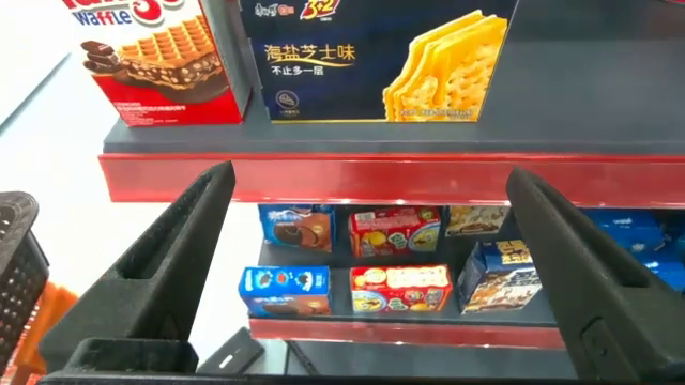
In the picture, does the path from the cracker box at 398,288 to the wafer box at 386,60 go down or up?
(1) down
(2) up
(2) up

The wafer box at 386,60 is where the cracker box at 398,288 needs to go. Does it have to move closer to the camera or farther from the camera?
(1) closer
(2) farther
(1) closer

